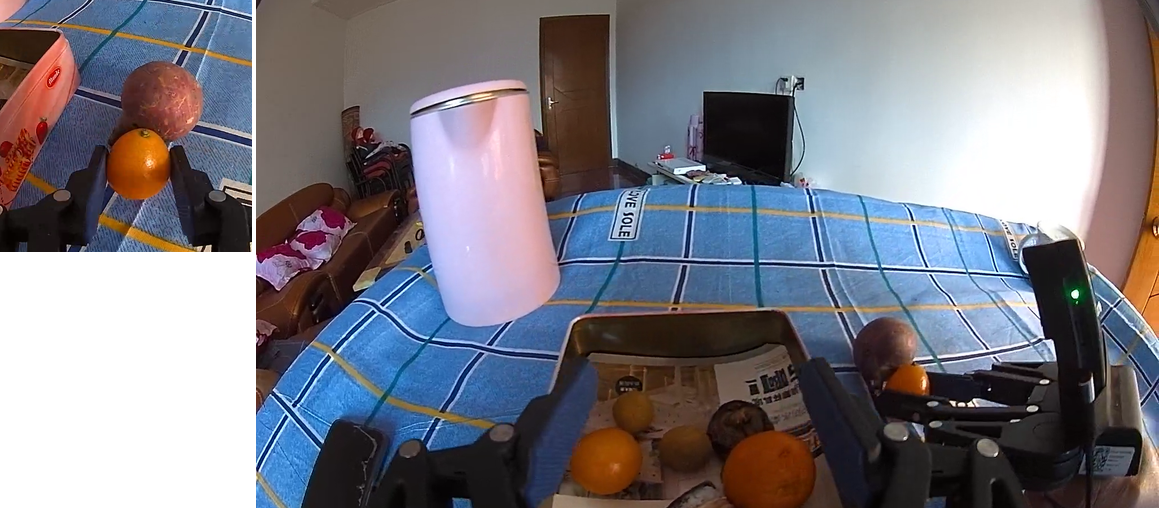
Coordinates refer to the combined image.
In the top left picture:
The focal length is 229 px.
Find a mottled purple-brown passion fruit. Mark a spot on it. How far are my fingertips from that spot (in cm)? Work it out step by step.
Where the fingertips would meet: at (138, 156), depth ≈ 12.9 cm
Mottled purple-brown passion fruit: at (162, 100), depth ≈ 11.2 cm
Ahead = object depth − fingertip depth = 11.2 − 12.9 = -1.7 cm
Right of the fingertips ≈ 1.2 cm
Down from the fingertips ≈ -3.3 cm
Straight-line distance = √(ahead² + right² + down²) = √((-1.7)² + 1.2² + (-3.3)²) = 3.9 cm
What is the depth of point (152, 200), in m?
0.116
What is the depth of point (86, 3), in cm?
28.9
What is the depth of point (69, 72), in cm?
16.9
